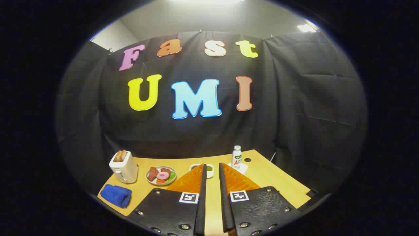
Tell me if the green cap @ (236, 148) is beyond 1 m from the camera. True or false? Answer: False
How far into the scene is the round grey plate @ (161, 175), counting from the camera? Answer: 0.435 m
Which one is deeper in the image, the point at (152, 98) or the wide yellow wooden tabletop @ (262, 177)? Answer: The point at (152, 98)
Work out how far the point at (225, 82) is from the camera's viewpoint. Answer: 0.682 m
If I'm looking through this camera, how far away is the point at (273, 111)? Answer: 0.751 m
